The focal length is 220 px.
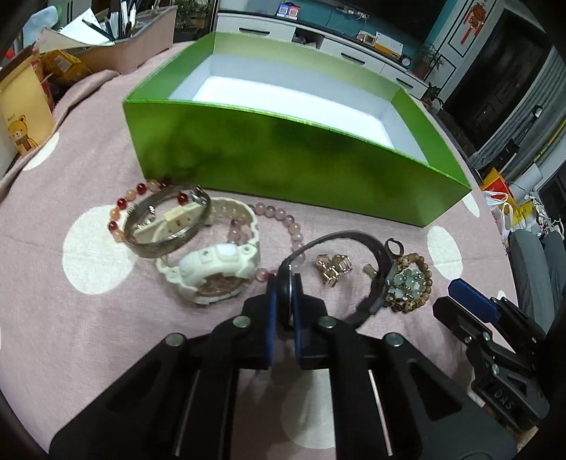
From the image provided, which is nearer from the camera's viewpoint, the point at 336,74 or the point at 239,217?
the point at 239,217

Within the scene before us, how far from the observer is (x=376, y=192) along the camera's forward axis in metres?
0.15

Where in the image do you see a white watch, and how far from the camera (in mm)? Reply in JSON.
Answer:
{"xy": [212, 269], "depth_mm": 90}

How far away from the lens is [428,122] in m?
0.20

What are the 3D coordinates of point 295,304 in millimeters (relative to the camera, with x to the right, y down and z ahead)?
(5, 35, 90)

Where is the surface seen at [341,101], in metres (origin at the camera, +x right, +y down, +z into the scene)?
(0.087, -0.182, 0.277)

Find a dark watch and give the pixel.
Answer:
(354, 237)

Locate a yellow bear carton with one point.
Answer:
(21, 117)

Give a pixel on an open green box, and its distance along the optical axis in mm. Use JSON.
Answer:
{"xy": [283, 166], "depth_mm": 135}

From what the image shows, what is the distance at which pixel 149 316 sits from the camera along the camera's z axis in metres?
0.10

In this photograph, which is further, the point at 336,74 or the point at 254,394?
the point at 336,74

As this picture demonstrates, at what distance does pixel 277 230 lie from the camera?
0.15 meters

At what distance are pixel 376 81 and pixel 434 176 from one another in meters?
0.20

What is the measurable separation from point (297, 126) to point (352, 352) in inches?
4.18

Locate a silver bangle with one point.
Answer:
(166, 226)

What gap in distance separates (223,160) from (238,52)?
0.20 meters

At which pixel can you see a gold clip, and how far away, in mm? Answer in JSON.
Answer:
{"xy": [334, 269], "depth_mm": 140}

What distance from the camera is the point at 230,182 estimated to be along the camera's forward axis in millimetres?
149

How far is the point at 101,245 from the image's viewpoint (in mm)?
111

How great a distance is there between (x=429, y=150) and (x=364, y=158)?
143 mm

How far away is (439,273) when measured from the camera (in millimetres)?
178

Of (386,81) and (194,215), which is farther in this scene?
(386,81)

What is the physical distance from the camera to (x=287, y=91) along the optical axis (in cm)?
26.1
